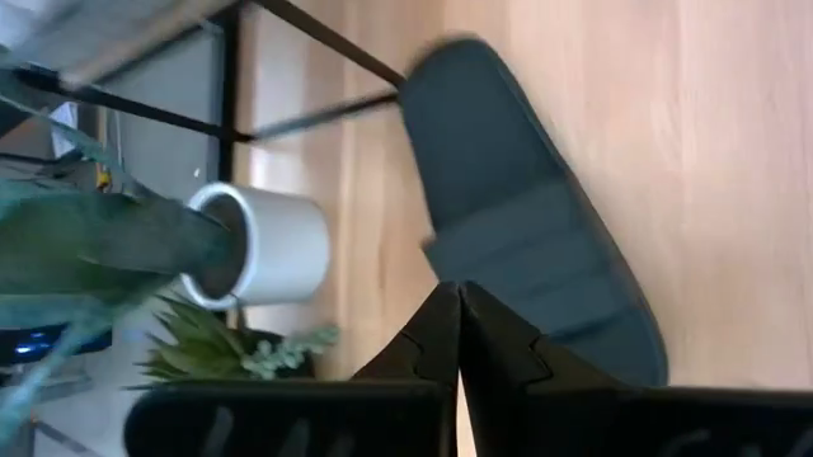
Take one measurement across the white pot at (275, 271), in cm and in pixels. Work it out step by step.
Real size ≈ 8.2 cm
Edge pixels: (252, 303), (262, 191)
Size in pixels = √((262 − 252)² + (303 − 191)²) = 112 px
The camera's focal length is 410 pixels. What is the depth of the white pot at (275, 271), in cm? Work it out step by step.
Depth = focal length × real size / size in pixels = 410 × 8.2 / 112 = 30.0 cm
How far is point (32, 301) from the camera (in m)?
0.168
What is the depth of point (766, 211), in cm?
19.6
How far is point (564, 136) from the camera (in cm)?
24.7
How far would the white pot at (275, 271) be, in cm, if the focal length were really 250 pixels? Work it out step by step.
Depth = focal length × real size / size in pixels = 250 × 8.2 / 112 = 18.3 cm
